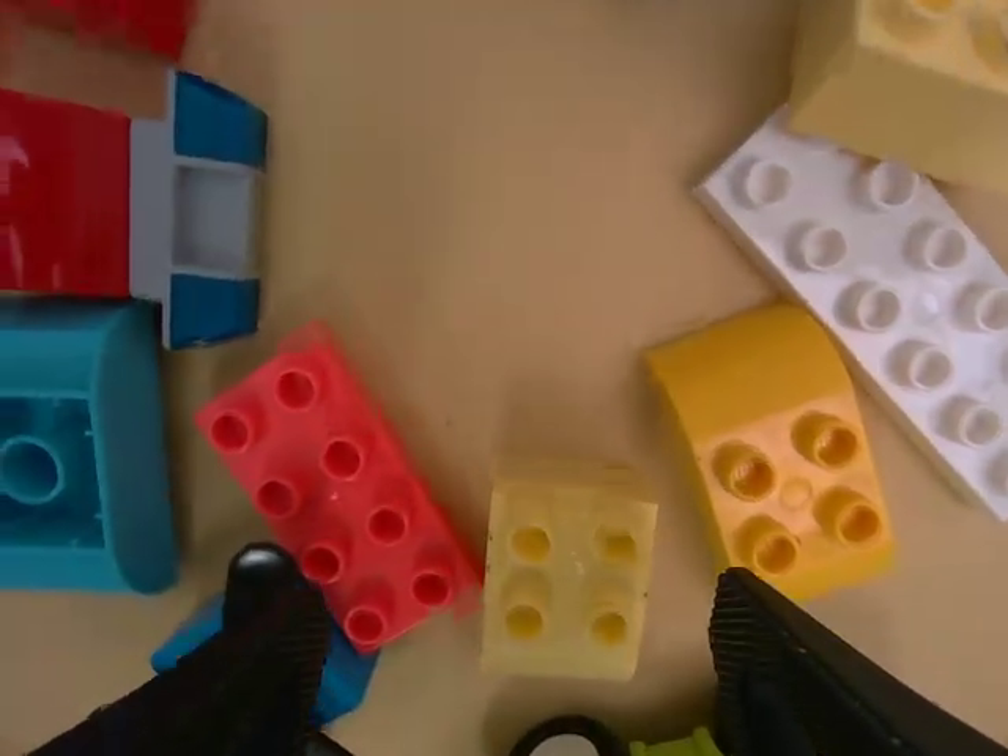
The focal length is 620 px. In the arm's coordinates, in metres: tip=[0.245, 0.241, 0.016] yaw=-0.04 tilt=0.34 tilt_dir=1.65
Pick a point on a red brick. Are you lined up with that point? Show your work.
Red brick: pixel (339, 490)
Where the gripper would land: (525, 548)
Gap right in the picture ≈ -0.038 m
Gap up in the picture ≈ 0.008 m
Picture right, in the arm's axes = (cos(yaw), sin(yaw)) = (cos(-0.04), sin(-0.04)) = (0.999, -0.040)
Picture up, in the arm's axes = (-sin(yaw), cos(yaw)) = (0.040, 0.999)
Move = gap right × picture right + gap up × picture up = -0.038 × (0.999, -0.040) + 0.008 × (0.040, 0.999) = (-0.038, 0.010) m
Goal = tip + move = (0.245, 0.241) + (-0.038, 0.010) = (0.207, 0.251) m
Distance to move = √((-0.038)² + 0.010²) = 0.039 m
Lined up (within 0.02 m)? 0.039 ≥ 0.02, so no
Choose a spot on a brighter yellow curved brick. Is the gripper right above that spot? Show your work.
Brighter yellow curved brick: pixel (775, 449)
Where the gripper would land: (525, 548)
Gap right in the picture ≈ 0.048 m
Gap up in the picture ≈ 0.018 m
Picture right, in the arm's axes = (cos(yaw), sin(yaw)) = (cos(-0.04), sin(-0.04)) = (0.999, -0.040)
Picture up, in the arm's axes = (-sin(yaw), cos(yaw)) = (0.040, 0.999)
Move = gap right × picture right + gap up × picture up = 0.048 × (0.999, -0.040) + 0.018 × (0.040, 0.999) = (0.049, 0.016) m
Goal = tip + move = (0.245, 0.241) + (0.049, 0.016) = (0.294, 0.257) m
Distance to move = √(0.049² + 0.016²) = 0.052 m
Lined up (within 0.02 m)? 0.052 ≥ 0.02, so no
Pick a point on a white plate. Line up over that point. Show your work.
White plate: pixel (874, 290)
Where the gripper would land: (525, 548)
Gap right in the picture ≈ 0.069 m
Gap up in the picture ≈ 0.049 m
Picture right, in the arm's axes = (cos(yaw), sin(yaw)) = (cos(-0.04), sin(-0.04)) = (0.999, -0.040)
Picture up, in the arm's axes = (-sin(yaw), cos(yaw)) = (0.040, 0.999)
Move = gap right × picture right + gap up × picture up = 0.069 × (0.999, -0.040) + 0.049 × (0.040, 0.999) = (0.071, 0.046) m
Goal = tip + move = (0.245, 0.241) + (0.071, 0.046) = (0.316, 0.287) m
Distance to move = √(0.071² + 0.046²) = 0.085 m
Lined up before the move (within 0.02 m)? 0.085 ≥ 0.02, so no
